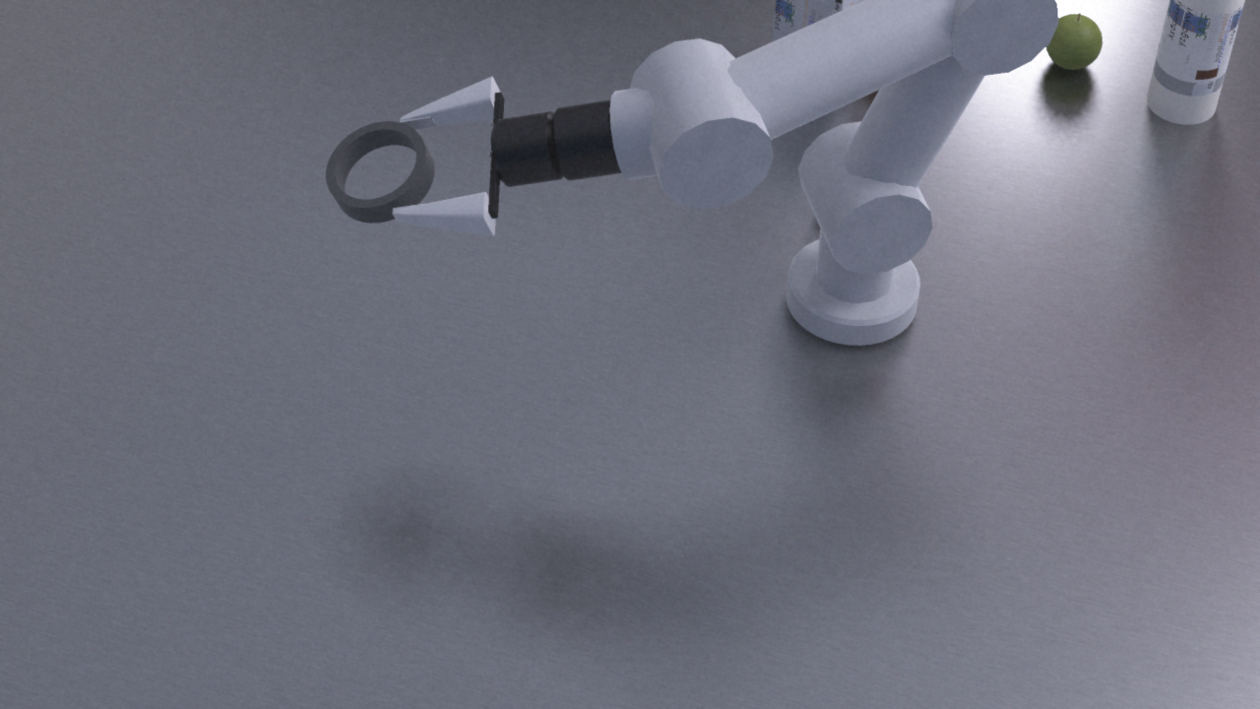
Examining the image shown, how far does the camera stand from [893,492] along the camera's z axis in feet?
6.840

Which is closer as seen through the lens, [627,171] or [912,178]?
[627,171]

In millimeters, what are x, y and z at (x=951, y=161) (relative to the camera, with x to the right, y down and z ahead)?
(345, -208, 2417)

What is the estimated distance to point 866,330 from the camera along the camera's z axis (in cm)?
219.9

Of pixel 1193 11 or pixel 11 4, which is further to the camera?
pixel 11 4

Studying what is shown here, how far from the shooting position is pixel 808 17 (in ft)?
8.006

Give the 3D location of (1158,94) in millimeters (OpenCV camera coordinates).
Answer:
(579, -285, 2464)

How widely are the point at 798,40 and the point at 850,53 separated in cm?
4.6

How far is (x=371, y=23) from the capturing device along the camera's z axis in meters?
2.564

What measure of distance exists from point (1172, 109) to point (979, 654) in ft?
2.575

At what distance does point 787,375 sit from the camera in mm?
2187

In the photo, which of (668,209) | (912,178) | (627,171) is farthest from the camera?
(668,209)

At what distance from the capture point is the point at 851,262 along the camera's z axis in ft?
7.028

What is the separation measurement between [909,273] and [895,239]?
0.114m

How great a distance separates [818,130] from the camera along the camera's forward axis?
8.032 feet

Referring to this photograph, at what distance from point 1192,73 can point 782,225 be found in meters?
0.484

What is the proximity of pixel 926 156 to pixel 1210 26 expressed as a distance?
467 mm

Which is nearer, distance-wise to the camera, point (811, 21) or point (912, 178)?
point (912, 178)

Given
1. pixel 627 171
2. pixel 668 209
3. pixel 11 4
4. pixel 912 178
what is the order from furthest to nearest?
1. pixel 11 4
2. pixel 668 209
3. pixel 912 178
4. pixel 627 171

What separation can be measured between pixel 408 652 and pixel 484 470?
0.717ft

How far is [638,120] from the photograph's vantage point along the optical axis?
75.20 inches

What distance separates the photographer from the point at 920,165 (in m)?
2.099

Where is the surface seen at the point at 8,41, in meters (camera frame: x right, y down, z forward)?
(-0.698, -0.351, 2.525)
